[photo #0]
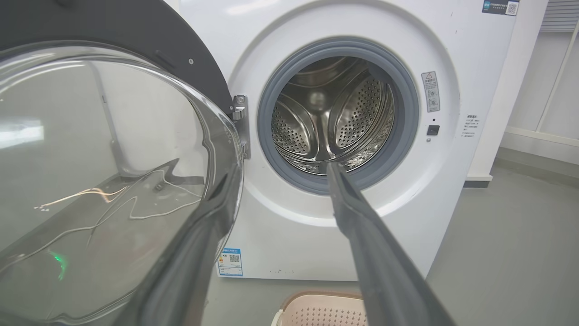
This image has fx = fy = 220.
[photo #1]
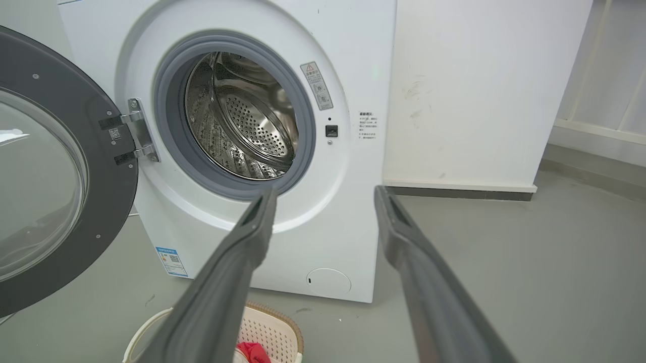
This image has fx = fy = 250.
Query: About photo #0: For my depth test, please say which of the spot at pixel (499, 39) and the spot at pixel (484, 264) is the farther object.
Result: the spot at pixel (484, 264)
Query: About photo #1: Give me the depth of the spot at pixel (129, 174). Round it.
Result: around 51cm
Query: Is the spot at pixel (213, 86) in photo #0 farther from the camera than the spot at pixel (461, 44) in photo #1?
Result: no
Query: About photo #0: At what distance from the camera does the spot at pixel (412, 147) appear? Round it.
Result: around 49cm
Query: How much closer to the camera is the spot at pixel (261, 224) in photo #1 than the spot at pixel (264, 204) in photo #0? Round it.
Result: 45cm
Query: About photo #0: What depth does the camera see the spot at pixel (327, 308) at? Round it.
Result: around 50cm
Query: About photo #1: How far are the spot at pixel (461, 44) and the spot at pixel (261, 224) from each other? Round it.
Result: around 102cm
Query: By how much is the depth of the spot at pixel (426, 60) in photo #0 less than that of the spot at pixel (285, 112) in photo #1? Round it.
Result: 43cm
